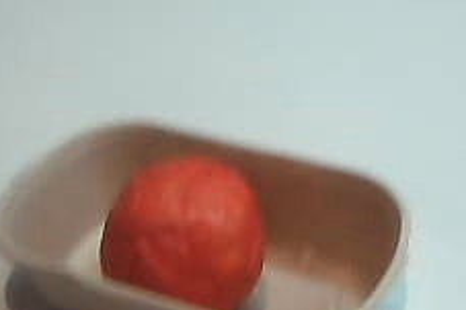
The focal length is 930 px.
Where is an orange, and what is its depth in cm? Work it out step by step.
Position in the image: (183, 228)
Edge pixels: (116, 203), (263, 250)
Size in pixels = √((263 - 116)² + (250 - 203)²) = 154 px
True size ≈ 6.6 cm
Distance from the camera = focal length · true size / size in pixels = 930 · 6.6 / 154 = 39.9 cm
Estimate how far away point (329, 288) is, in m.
0.448
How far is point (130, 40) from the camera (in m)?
0.647
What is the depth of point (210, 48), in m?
0.638
